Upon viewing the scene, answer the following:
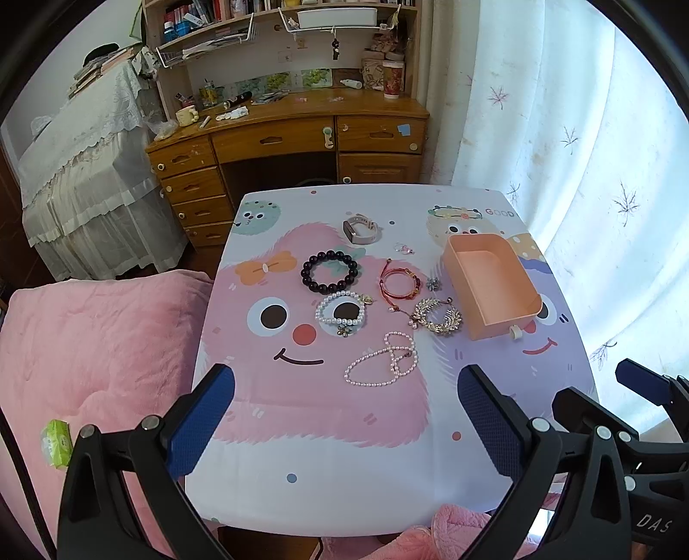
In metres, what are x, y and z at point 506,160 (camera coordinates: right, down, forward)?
(0.433, -0.350, 0.543)

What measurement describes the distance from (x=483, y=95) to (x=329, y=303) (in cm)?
61.6

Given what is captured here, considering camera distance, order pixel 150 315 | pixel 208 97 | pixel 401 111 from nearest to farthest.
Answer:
1. pixel 150 315
2. pixel 401 111
3. pixel 208 97

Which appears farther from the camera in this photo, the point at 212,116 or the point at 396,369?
the point at 212,116

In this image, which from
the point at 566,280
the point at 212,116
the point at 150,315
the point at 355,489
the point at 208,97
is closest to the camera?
the point at 355,489

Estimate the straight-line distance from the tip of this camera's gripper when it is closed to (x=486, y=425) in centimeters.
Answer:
7.6

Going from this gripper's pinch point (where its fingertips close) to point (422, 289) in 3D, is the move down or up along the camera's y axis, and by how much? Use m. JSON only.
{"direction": "up", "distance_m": 0.039}

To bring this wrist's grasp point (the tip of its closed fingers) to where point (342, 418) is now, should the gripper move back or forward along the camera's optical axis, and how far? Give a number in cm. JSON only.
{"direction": "forward", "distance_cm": 18.0}

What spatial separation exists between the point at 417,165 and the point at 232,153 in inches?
29.71

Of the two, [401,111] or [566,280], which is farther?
[401,111]

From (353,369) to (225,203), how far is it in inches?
42.25

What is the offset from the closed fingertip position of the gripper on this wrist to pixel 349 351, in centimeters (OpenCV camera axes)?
(0.9, 4.8, 23.2)

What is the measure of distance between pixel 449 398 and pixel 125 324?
0.76m

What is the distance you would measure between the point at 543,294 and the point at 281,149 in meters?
0.97

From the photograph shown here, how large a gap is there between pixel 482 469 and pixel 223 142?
1.21m

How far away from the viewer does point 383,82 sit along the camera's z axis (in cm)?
85.5

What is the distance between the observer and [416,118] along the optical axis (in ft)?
2.62

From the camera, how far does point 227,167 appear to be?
985 mm

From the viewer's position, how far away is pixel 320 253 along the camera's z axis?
1.486 feet

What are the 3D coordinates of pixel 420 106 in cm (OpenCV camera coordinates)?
(30.9, -73.9, 83.6)

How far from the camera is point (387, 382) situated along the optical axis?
1.092 ft

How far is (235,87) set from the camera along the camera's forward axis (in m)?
1.04

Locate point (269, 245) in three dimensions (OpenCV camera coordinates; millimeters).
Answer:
(-139, -88, 486)

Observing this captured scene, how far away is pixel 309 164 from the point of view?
106.5 centimetres

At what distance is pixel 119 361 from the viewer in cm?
47.7

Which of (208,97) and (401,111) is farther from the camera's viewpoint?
(208,97)

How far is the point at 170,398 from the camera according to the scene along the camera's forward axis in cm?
47.4
